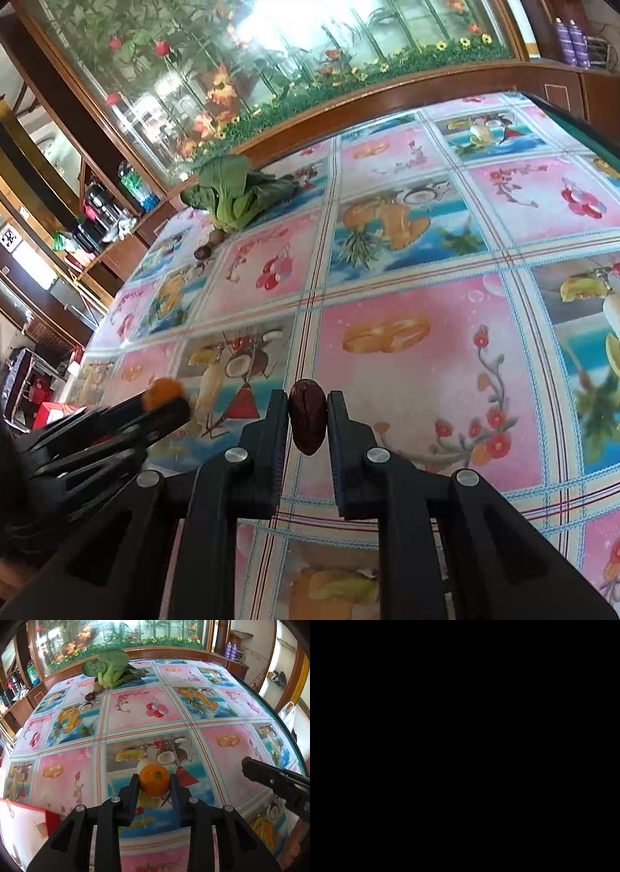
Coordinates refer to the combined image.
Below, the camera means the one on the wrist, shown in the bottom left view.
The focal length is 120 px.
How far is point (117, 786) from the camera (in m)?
0.13
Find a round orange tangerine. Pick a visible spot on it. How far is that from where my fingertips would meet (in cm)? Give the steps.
Where the fingertips would meet: at (153, 778), depth ≈ 13.1 cm
Round orange tangerine: at (154, 782), depth ≈ 10.6 cm
Forward = object depth - fingertip depth = 10.6 - 13.1 = -2.5 cm
Right of the fingertips ≈ 0.1 cm
Down from the fingertips ≈ -0.3 cm
Distance = sqrt(forward^2 + right^2 + down^2) = sqrt((-2.5)^2 + 0.1^2 + (-0.3)^2) = 2.5 cm
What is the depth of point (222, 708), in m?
0.21
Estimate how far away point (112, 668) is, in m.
0.22
